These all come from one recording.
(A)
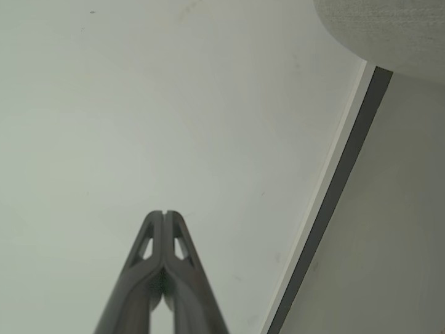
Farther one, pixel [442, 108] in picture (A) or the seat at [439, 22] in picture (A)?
Pixel [442, 108] in picture (A) sits farther back.

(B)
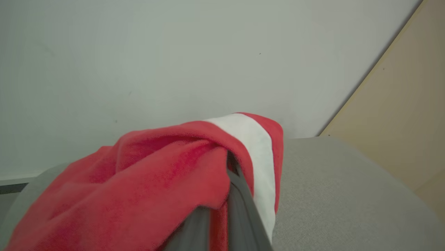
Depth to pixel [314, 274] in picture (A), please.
I'd say 84.5 centimetres.

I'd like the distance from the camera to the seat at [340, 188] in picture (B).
Maybe 36.0 centimetres.

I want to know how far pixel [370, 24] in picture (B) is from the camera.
Somewhere near 55.8 centimetres.

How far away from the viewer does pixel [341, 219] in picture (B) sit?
I'd estimate 29.4 centimetres.

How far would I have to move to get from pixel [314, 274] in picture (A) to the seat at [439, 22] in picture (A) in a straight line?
It comes to 74.0 centimetres.

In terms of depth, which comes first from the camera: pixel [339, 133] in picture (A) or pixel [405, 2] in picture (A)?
Pixel [405, 2] in picture (A) is closest.

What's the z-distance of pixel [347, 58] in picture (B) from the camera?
Around 63.2 centimetres.

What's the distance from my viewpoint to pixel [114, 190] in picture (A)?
It's about 64.8 centimetres away.

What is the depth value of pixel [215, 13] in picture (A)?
Estimated at 55.9 centimetres.

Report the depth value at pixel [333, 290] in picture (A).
About 76.5 centimetres.

